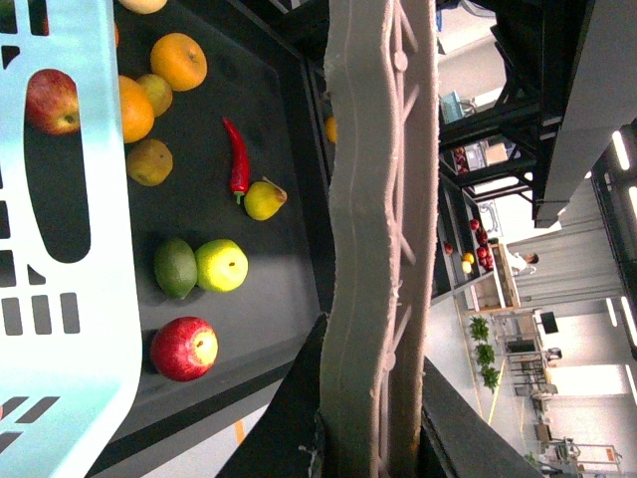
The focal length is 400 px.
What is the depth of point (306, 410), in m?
0.065
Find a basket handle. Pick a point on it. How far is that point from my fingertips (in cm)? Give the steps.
Where the fingertips would meet: pixel (352, 326), depth ~ 10.2 cm
Basket handle: pixel (373, 250), depth ~ 6.3 cm
Ahead = object depth - fingertip depth = 6.3 - 10.2 = -3.9 cm
Right of the fingertips ~ 0.0 cm
Down from the fingertips ~ -2.0 cm
Total distance = sqrt(ahead**2 + right**2 + down**2) = sqrt((-3.9)**2 + 0.0**2 + (-2.0)**2) = 4.4 cm
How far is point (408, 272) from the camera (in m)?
0.068
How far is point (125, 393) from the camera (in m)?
0.215
